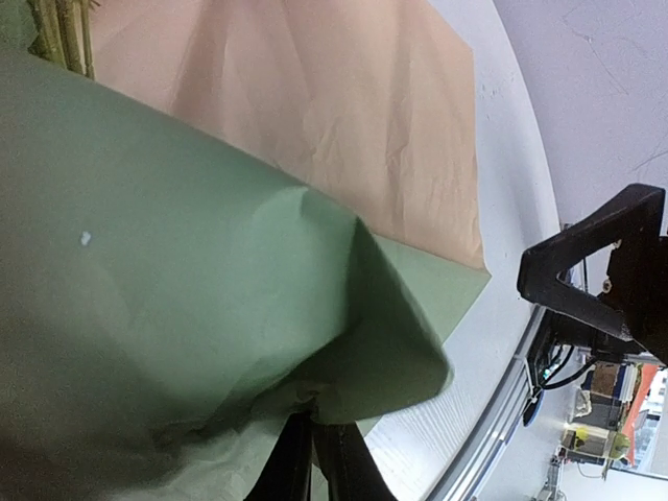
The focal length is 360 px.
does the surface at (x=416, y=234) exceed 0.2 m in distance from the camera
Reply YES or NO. YES
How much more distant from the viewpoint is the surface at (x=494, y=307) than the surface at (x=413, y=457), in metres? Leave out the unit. 0.075
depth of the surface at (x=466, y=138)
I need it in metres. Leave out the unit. 0.296
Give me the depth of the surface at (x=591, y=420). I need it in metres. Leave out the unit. 0.687
